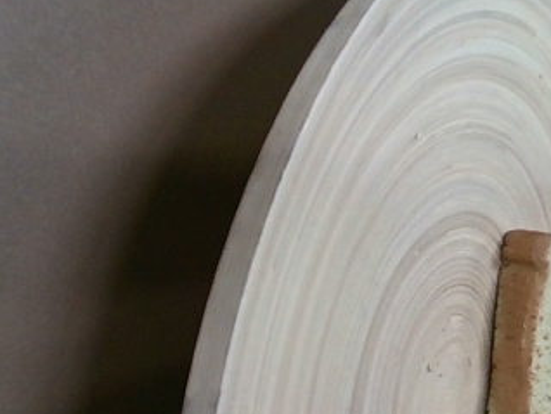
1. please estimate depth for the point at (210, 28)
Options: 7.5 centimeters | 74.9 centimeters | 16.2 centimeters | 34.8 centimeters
16.2 centimeters
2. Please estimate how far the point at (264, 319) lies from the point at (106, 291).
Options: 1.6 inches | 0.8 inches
1.6 inches
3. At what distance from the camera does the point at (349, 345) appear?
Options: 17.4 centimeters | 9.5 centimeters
17.4 centimeters
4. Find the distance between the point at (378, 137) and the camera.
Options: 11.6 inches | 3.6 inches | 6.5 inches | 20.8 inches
6.5 inches
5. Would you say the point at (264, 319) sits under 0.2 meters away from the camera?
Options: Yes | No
Yes
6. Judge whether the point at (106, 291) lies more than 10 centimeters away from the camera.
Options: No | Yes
Yes
